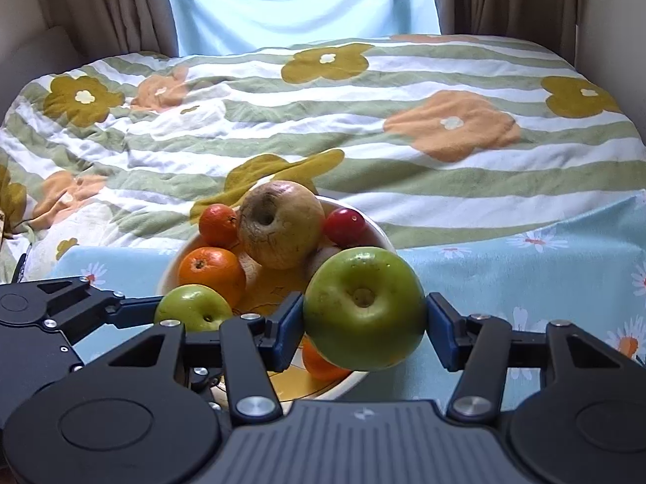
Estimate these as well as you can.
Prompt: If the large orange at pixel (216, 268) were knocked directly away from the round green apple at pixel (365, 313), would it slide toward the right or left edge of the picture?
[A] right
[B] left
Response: B

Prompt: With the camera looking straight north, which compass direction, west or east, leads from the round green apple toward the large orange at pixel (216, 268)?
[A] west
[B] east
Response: A

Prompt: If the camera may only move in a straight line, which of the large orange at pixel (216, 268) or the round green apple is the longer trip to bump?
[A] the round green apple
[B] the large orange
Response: B

